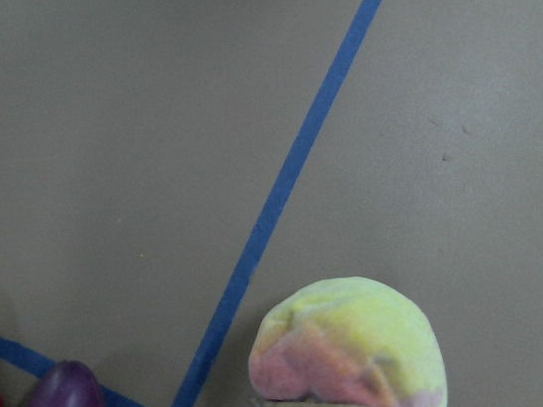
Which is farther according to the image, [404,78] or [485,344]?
[404,78]

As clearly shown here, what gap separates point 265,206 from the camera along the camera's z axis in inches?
9.51

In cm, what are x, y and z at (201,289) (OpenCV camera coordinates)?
(-3.6, 4.4, 23.2)

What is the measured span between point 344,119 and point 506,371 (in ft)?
0.513

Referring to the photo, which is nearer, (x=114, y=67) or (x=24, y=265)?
(x=24, y=265)

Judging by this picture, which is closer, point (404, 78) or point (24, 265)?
point (24, 265)

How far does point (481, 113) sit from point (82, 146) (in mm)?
221

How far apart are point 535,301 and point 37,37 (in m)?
0.306

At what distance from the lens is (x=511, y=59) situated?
268 mm

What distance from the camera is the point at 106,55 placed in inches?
9.90

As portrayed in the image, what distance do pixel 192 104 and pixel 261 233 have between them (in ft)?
0.265

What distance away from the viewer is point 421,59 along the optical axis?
26.3 centimetres

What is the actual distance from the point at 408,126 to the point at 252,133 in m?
0.087

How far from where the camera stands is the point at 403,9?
268mm

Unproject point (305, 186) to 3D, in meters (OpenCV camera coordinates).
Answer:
(0.018, -0.009, 0.245)

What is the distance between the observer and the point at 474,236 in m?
0.247

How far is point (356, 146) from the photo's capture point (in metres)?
0.251

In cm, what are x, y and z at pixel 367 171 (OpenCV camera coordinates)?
(5.2, -1.7, 24.9)

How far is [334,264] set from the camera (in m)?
0.238

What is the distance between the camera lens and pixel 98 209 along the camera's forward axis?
0.235m

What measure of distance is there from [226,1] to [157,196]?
12.0 centimetres
